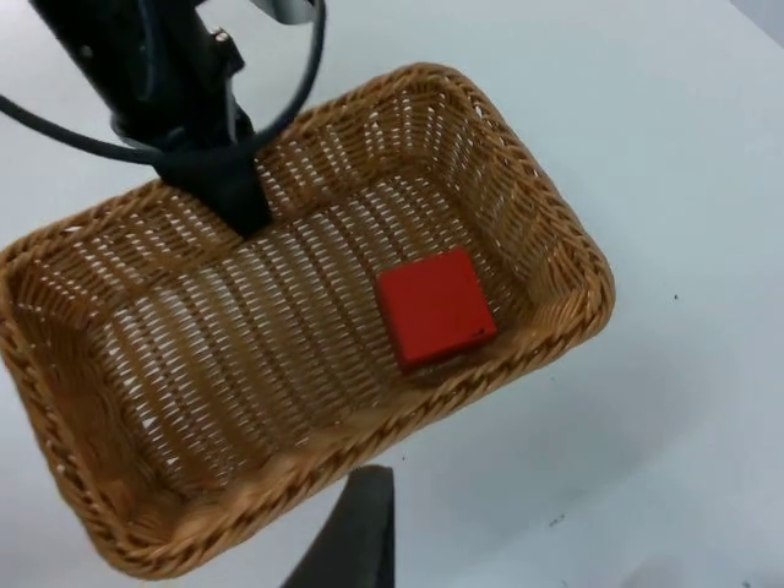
Query: Say the depth of the basket. Use inches. Roughly is fine.
Result: 19 in.
Query: In this image, is the red cube narrower than 1.9 in? Reply YES or NO.
Result: NO
Query: distance camera the red cube
Use inches. Roughly is fine.
Result: Around 17 in.
